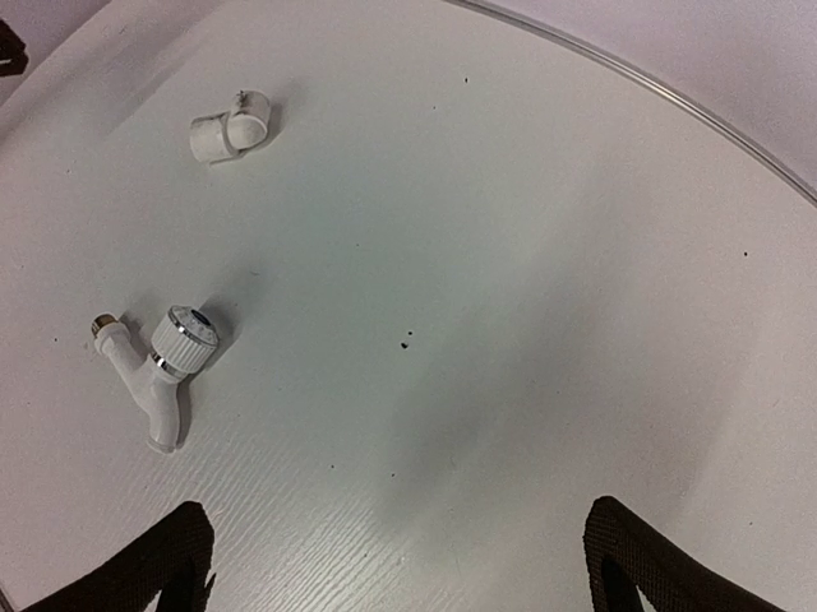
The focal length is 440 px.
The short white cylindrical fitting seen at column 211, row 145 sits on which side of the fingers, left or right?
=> Left.
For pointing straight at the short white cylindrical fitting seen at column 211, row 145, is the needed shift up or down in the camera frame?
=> Up.
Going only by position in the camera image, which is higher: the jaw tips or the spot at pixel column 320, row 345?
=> The spot at pixel column 320, row 345.
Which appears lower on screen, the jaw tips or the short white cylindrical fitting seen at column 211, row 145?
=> The jaw tips.
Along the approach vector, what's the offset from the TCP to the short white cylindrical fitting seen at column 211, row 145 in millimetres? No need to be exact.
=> 264mm.
